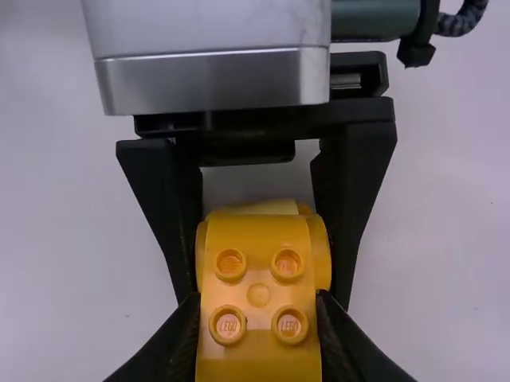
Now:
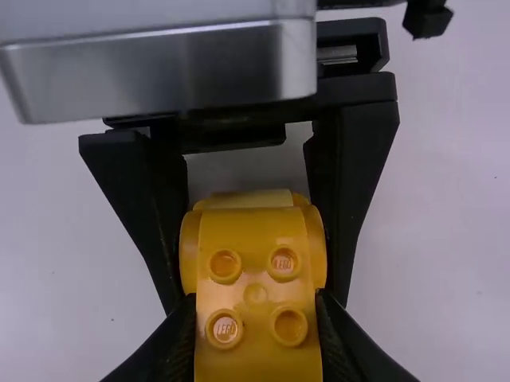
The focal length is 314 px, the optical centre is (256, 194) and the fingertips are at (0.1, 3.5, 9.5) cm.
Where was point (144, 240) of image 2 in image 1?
[166, 238]
